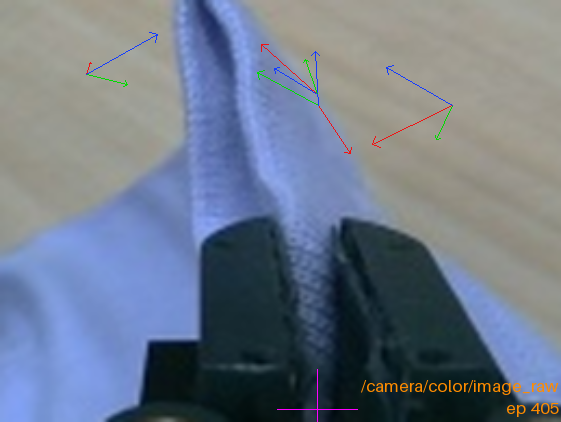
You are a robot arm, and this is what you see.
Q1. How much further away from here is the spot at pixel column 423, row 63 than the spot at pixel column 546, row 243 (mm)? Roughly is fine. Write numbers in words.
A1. Thirty-nine millimetres

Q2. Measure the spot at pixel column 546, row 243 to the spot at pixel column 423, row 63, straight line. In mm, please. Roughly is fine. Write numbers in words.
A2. Sixty-two millimetres

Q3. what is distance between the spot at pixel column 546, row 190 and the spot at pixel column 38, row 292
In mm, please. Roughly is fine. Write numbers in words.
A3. One hundred fourteen millimetres

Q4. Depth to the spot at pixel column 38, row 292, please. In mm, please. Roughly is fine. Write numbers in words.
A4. One hundred ninety-six millimetres

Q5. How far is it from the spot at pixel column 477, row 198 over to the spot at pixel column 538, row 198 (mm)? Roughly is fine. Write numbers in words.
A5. Thirteen millimetres

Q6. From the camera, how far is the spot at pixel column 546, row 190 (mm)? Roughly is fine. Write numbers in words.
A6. One hundred ninety-seven millimetres

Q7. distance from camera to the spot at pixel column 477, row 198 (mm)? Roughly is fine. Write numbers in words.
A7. One hundred ninety-nine millimetres

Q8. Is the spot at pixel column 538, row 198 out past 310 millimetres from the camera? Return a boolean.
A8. False

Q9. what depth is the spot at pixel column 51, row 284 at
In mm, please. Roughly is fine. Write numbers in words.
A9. One hundred ninety-seven millimetres

